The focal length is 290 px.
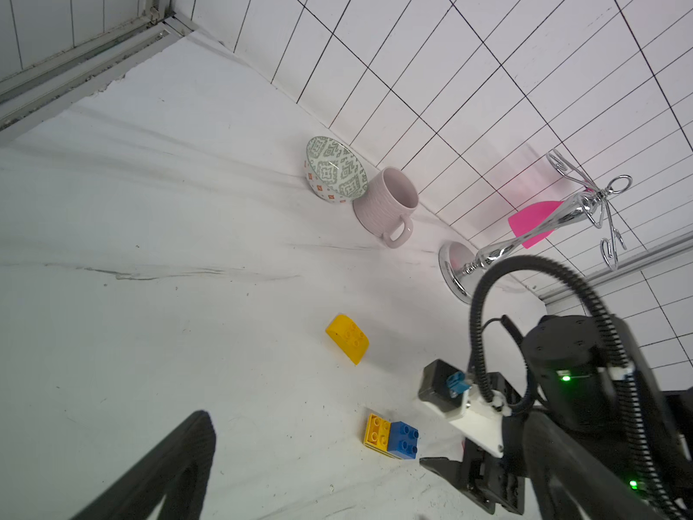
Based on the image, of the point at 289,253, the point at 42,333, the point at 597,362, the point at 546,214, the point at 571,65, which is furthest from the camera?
the point at 546,214

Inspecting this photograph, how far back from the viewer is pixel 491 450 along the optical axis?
24.5 centimetres

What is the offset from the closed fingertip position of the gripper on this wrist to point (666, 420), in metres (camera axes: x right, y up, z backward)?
(0.199, -0.047, -0.076)

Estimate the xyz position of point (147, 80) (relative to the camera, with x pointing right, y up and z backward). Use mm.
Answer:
(-266, 227, -422)

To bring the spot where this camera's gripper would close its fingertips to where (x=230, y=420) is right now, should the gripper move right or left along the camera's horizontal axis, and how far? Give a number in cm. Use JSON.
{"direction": "left", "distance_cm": 12.3}

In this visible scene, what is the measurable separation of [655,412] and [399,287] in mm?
377

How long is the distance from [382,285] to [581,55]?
0.508 metres

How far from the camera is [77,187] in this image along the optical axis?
1.047 feet

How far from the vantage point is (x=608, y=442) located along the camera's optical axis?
0.622 ft

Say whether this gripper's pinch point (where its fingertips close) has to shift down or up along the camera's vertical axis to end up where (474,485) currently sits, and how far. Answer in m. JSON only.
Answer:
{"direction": "down", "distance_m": 0.137}

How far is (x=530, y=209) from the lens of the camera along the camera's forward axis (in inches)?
24.42

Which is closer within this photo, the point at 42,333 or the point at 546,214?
the point at 42,333

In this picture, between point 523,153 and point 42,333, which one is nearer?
point 42,333

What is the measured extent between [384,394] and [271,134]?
436 mm

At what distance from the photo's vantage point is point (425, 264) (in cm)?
61.1

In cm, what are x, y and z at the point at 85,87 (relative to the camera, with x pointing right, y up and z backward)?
(-30.8, 19.3, -37.9)

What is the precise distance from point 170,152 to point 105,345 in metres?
0.230

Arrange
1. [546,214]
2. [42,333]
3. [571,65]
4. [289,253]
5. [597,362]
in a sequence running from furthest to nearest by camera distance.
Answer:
[546,214]
[571,65]
[289,253]
[42,333]
[597,362]

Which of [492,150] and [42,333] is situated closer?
[42,333]

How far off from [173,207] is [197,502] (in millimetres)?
345

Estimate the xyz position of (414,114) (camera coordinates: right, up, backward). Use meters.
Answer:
(0.143, 0.280, -0.591)

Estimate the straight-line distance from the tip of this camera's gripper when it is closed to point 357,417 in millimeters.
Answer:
315

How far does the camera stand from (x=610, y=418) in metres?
0.185

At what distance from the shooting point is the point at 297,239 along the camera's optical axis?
0.448m

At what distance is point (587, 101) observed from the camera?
518 mm

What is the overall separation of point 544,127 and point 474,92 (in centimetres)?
16.5

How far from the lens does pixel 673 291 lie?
2.186ft
